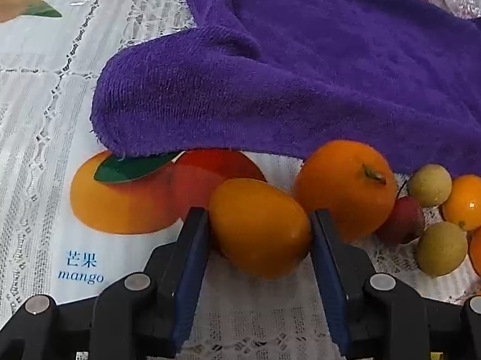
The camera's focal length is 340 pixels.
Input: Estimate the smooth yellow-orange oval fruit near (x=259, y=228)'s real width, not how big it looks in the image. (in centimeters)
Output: 3.8
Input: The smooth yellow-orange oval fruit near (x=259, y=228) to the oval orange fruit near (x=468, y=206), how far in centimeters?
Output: 12.4
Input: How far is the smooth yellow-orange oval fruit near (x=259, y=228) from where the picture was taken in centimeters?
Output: 10.5
